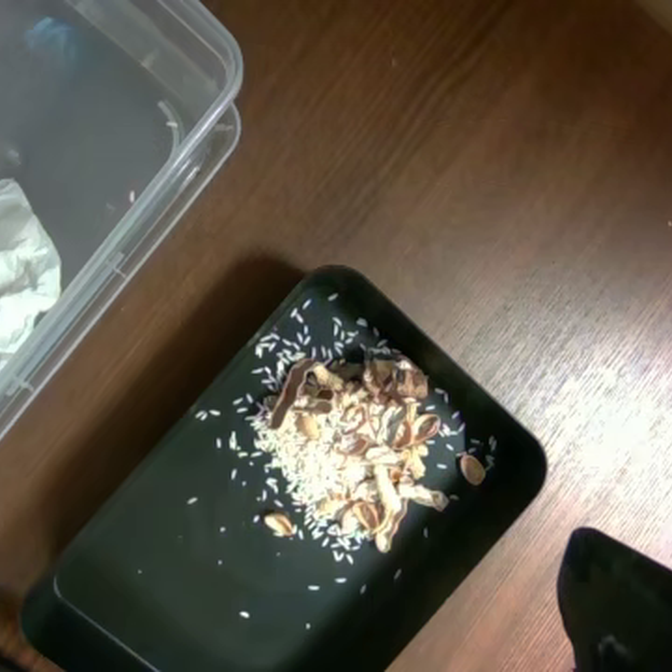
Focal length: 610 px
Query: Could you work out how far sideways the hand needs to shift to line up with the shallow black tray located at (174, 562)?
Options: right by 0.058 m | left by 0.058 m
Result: left by 0.058 m
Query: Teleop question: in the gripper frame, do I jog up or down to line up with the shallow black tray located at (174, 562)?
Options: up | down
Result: down
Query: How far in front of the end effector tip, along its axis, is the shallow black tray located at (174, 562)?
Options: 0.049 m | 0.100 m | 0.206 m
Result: 0.206 m
